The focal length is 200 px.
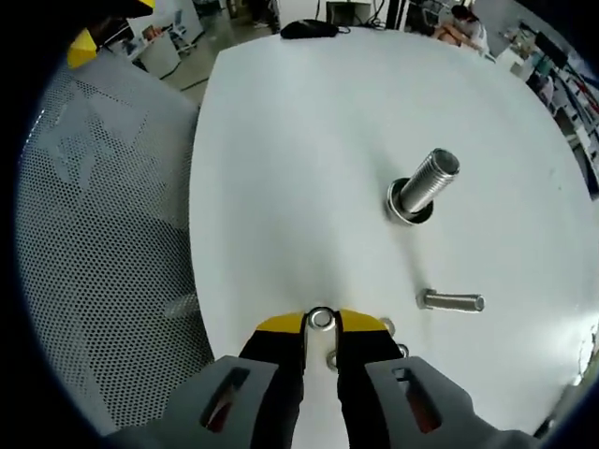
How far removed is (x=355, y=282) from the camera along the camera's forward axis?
0.449ft

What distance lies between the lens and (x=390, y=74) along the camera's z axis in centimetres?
20.9

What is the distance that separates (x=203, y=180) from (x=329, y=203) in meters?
0.124

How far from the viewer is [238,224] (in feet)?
0.504

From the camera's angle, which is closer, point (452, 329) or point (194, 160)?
point (452, 329)

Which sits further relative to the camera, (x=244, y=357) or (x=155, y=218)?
(x=155, y=218)

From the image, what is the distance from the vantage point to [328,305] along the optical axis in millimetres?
133

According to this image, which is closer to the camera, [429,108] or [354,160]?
[354,160]

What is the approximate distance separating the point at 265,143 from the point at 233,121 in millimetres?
61

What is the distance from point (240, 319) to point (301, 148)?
0.154 m

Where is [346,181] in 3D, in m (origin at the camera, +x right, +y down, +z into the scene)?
(0.027, -0.036, 0.160)

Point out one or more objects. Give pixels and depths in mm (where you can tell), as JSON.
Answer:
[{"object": "thin bolt", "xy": [451, 301], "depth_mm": 91}, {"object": "white mesh chair", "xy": [94, 234]}, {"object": "small metal washer", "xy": [321, 318], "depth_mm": 130}, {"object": "white table", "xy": [299, 159], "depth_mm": 168}, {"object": "thick threaded stud", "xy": [429, 182], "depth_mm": 97}]

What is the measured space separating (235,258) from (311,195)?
79 millimetres

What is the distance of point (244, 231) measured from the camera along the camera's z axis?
151 millimetres

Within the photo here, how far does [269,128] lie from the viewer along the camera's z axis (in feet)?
0.594

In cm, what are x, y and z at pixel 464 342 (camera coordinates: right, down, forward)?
(13.2, 10.4, 11.3)

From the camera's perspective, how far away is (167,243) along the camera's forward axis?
0.508 ft

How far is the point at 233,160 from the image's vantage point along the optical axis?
0.565 feet
